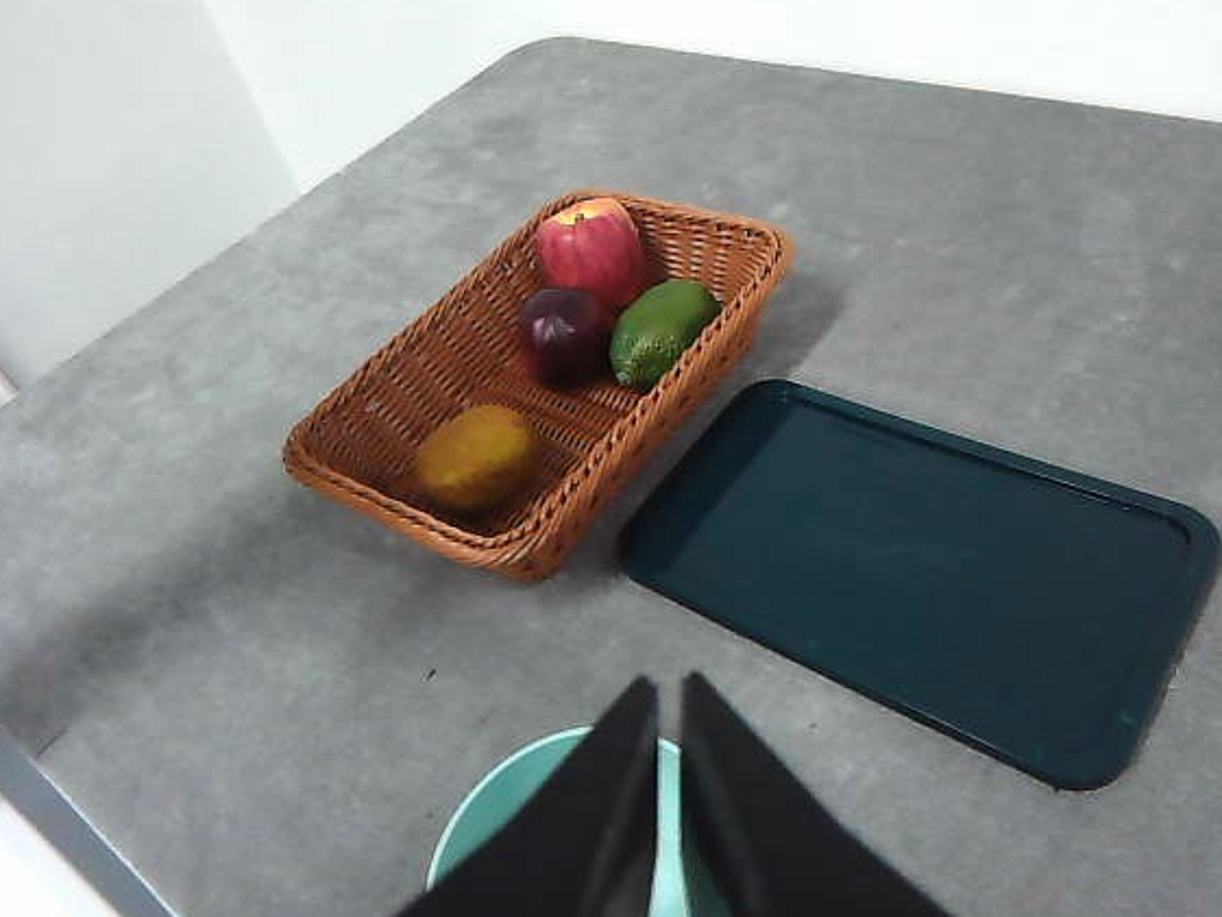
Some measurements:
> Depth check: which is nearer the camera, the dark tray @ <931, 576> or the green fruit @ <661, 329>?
dark tray
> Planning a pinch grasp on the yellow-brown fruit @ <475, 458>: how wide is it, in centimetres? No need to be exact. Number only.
7
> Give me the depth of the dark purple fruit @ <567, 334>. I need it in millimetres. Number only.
582
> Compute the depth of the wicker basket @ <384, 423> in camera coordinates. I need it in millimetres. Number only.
601
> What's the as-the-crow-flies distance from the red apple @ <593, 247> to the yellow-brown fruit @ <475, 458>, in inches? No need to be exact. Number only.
7
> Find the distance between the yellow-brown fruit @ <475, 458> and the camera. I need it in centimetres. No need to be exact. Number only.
54
